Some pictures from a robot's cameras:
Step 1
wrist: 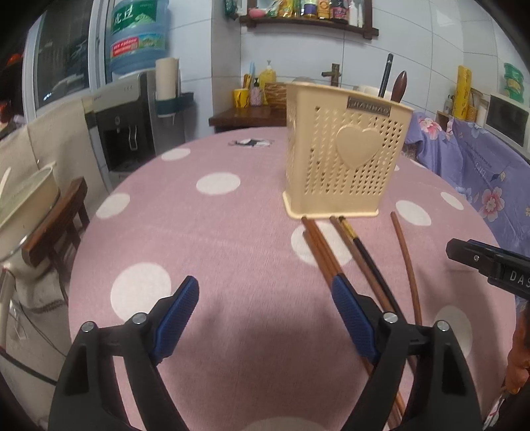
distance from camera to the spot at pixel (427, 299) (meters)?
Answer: 0.150
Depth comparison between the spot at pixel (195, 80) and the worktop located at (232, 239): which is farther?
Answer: spot at pixel (195, 80)
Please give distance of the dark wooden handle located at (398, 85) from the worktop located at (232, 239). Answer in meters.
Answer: 0.275
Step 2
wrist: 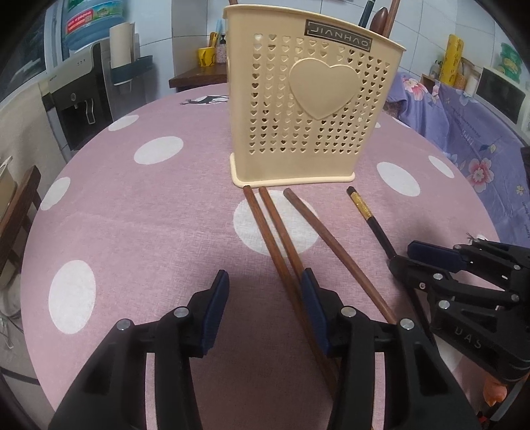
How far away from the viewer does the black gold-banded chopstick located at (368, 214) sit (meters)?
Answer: 0.171
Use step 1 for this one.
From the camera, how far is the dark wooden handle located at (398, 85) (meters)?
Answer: 0.164
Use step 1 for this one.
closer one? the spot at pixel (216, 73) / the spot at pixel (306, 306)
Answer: spot at pixel (306, 306)
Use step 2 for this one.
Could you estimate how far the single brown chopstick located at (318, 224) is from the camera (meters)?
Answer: 0.159
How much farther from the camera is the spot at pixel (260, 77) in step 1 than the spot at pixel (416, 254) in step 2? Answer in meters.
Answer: 0.782
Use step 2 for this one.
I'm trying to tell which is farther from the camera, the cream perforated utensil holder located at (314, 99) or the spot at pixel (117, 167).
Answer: spot at pixel (117, 167)
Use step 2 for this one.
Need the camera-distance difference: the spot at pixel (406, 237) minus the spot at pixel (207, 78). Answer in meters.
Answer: -0.414
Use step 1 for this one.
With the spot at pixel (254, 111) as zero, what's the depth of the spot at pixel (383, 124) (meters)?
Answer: -0.662
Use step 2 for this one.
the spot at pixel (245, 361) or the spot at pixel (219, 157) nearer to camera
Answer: spot at pixel (245, 361)
